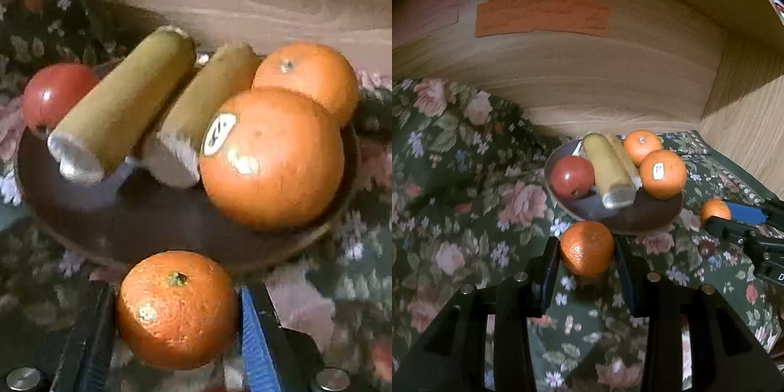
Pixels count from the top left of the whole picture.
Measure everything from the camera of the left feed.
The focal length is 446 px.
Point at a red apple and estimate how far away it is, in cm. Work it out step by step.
Position in the image: (57, 93)
Opposite edges: (23, 122), (80, 64)
Apparent size = sqrt((80 - 23)^2 + (122 - 64)^2) = 81 px
Physical size: about 4.5 cm
Distance = focal length * physical size / apparent size = 446 * 4.5 / 81 = 24.8 cm
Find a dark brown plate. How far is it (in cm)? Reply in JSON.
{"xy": [114, 230], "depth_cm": 21.1}
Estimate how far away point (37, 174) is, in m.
0.232
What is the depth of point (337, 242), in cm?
20.9
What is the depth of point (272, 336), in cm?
9.1
